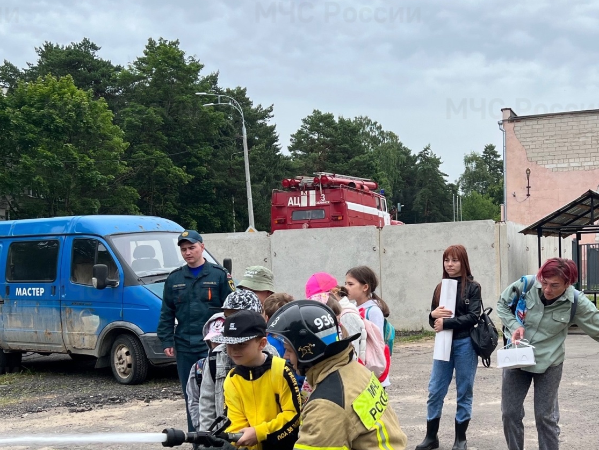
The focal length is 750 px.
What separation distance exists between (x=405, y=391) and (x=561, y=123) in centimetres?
2561

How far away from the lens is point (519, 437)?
5.03 meters

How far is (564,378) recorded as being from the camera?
9286mm

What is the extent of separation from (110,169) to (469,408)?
39.6 metres

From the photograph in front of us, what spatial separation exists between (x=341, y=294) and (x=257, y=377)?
2164 millimetres

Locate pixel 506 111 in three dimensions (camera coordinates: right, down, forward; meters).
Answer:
(9.12, -5.01, 32.57)

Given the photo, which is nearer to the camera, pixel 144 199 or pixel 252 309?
pixel 252 309

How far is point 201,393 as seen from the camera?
4266mm

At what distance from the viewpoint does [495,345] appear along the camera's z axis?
582cm

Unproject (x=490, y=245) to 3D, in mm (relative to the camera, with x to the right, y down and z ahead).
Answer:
(3753, 407, 14434)

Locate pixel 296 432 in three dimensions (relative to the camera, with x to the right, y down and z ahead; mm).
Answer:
(-14, 1009, 3585)

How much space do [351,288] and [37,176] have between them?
38101 millimetres

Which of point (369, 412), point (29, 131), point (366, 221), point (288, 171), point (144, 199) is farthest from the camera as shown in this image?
point (288, 171)

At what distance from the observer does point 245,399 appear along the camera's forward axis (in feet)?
11.9

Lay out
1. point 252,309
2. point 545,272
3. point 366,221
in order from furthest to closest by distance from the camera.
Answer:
1. point 366,221
2. point 545,272
3. point 252,309

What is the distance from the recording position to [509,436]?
5034 millimetres

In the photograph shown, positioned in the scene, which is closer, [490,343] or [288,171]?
[490,343]

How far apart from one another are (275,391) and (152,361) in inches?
277

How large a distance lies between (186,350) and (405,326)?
9.72 metres

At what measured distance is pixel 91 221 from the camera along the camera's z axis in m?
11.2

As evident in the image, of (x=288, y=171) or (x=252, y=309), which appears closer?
(x=252, y=309)

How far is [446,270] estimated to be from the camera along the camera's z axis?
6057 mm

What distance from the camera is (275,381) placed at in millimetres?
3636
